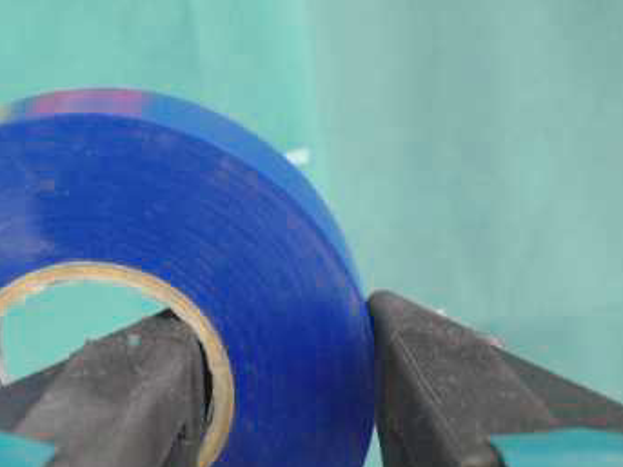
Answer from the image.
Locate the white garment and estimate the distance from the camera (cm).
I don't see a white garment.

